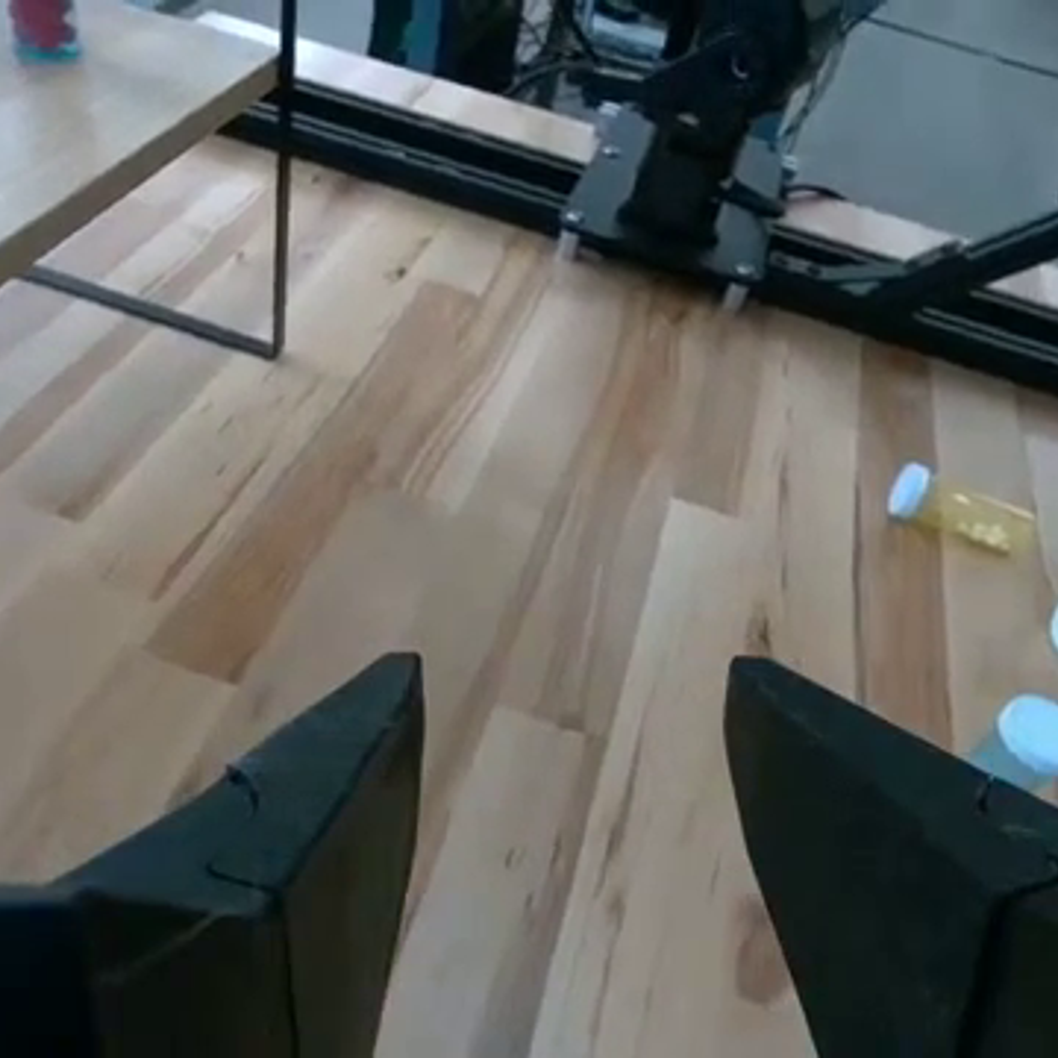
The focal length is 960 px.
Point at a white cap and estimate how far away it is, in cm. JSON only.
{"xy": [1044, 736], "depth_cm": 30.6}
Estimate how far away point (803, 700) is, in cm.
9.1
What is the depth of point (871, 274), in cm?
57.0
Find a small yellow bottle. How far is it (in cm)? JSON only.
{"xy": [927, 501], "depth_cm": 46.1}
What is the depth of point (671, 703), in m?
0.366
